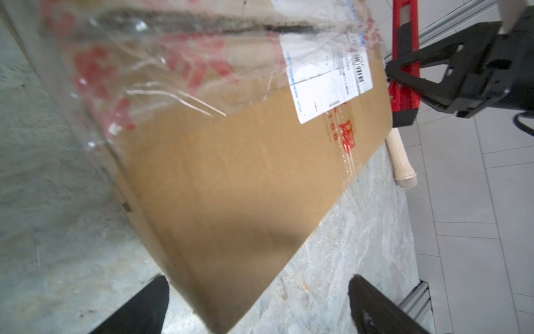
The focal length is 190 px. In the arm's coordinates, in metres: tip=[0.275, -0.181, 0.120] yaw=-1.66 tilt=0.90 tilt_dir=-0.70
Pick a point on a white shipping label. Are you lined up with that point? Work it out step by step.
White shipping label: at (329, 75)
Where the gripper would land if it went straight down: (256, 286)
Offset right in the picture: about 0.047 m
Offset up in the picture: about 0.124 m
Picture right, in the arm's axes = (cos(yaw), sin(yaw)) = (cos(-1.66), sin(-1.66)) = (-0.089, -0.996)
Picture up, in the arm's axes = (-sin(yaw), cos(yaw)) = (0.996, -0.089)
Move = offset right * picture right + offset up * picture up = 0.047 * (-0.089, -0.996) + 0.124 * (0.996, -0.089) = (0.119, -0.058) m
Target = tip + move = (0.275, -0.181) + (0.119, -0.058) = (0.394, -0.239) m
Length of the move = sqrt(0.119^2 + (-0.058)^2) = 0.132 m
Lined up (within 0.02 m)? 0.132 >= 0.02, so no
